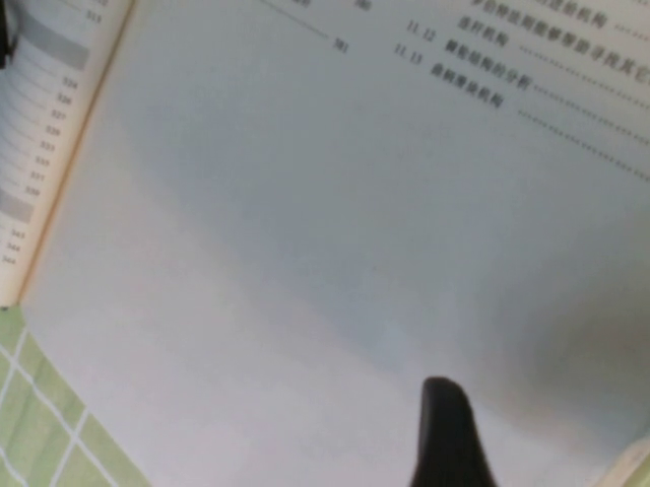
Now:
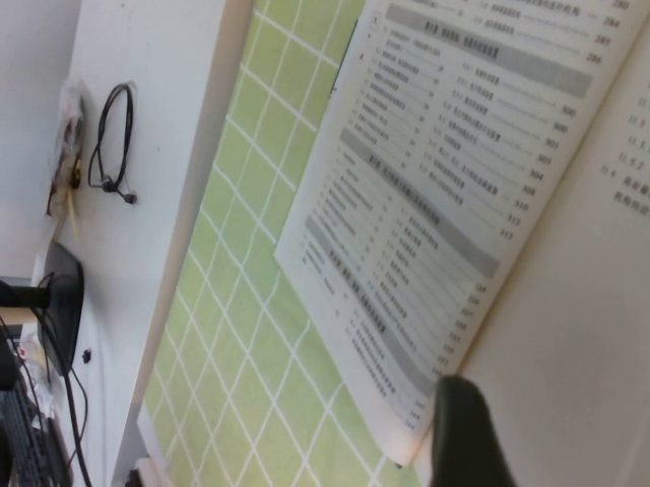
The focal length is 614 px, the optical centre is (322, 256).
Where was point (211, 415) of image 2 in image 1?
out of view
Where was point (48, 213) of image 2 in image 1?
out of view
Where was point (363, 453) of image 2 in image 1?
out of view
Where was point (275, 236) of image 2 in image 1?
out of view
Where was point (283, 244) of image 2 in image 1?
out of view
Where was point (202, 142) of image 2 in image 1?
out of view
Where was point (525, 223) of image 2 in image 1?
[111, 2]
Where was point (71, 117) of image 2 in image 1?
out of view
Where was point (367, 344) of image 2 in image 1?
out of view
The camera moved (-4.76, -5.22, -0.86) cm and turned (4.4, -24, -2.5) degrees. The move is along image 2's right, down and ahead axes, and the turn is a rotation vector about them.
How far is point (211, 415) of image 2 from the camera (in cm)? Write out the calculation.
In image 1: out of view, so can't triangulate
Depth: about 42.4 cm
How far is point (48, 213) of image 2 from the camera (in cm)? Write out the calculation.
In image 1: out of view, so can't triangulate
Depth: about 74.3 cm
